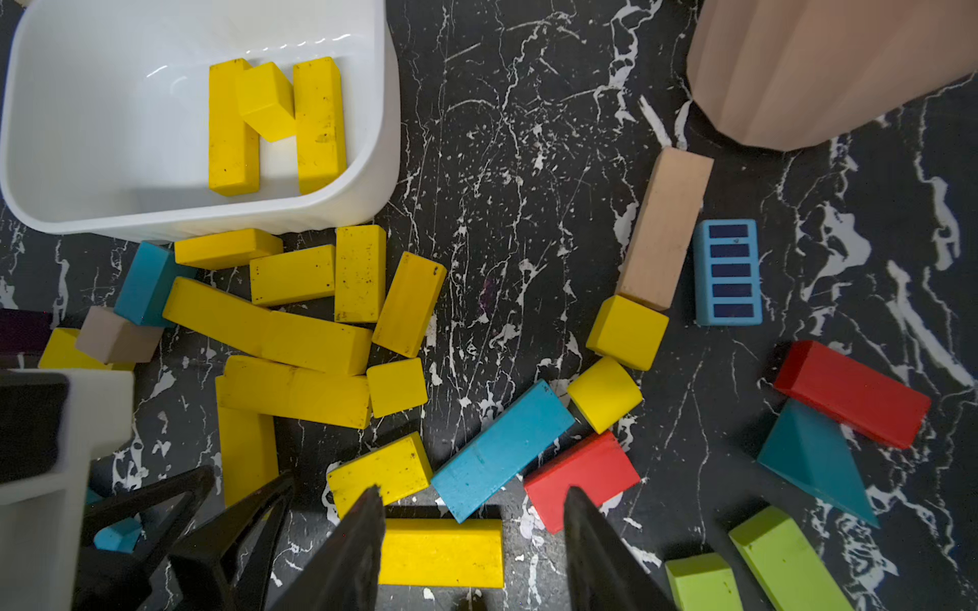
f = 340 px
Looking at this image, would you say the red block located at x=861, y=397 sits within 40 cm of the gripper's fingertips in a direct line?
Options: No | Yes
=> Yes
Looking from the gripper camera, is the white tub located at x=103, y=130 or the yellow cube located at x=606, y=393 the one closer to the fingertips?
Options: the white tub | the yellow cube
=> the yellow cube
